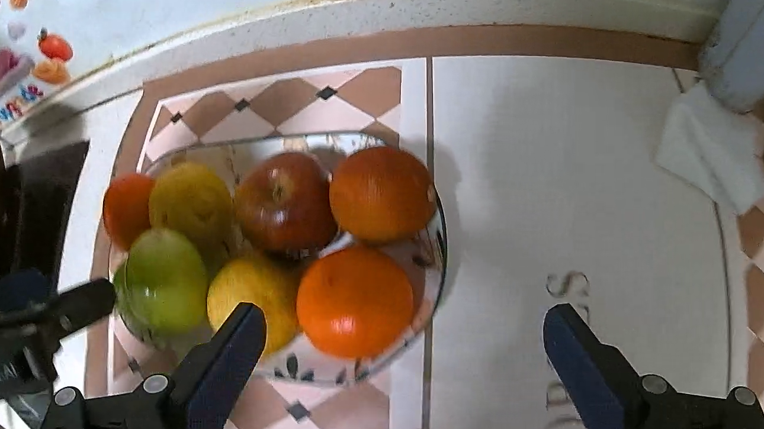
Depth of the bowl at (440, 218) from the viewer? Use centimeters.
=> About 20.6 cm
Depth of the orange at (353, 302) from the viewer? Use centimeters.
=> About 16.9 cm
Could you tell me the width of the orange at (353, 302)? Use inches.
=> About 2.5 in
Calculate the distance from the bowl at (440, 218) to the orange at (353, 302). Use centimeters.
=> About 7.0 cm
